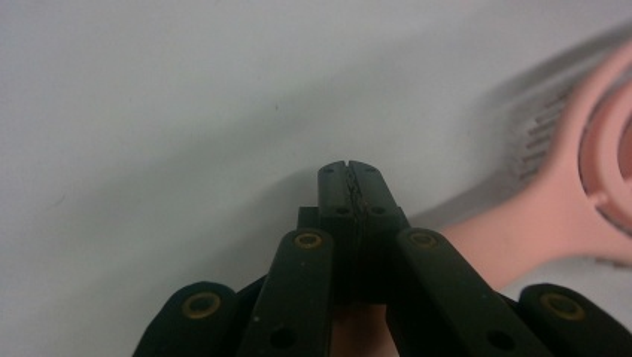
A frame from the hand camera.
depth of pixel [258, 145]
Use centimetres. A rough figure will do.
around 13 centimetres
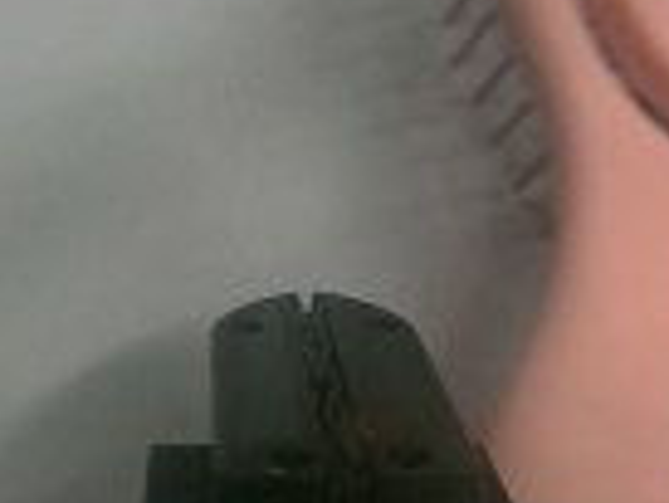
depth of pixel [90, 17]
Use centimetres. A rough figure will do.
around 14 centimetres
